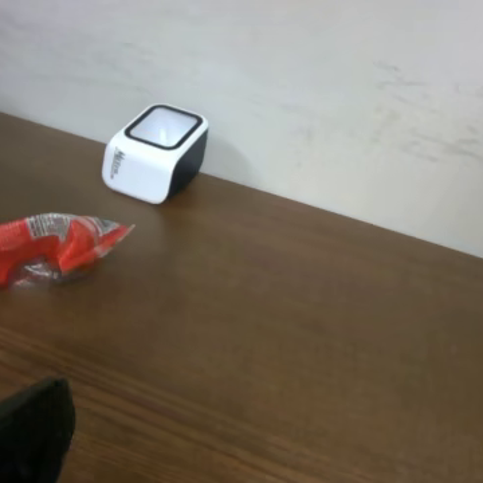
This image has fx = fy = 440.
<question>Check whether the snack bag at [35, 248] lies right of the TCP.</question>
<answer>no</answer>
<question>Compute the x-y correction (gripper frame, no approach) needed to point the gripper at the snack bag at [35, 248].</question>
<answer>The gripper should go 19.2 centimetres to the left and 7.3 centimetres down.</answer>
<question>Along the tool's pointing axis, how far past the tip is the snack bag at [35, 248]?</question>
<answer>About 22.7 centimetres, forward only.</answer>
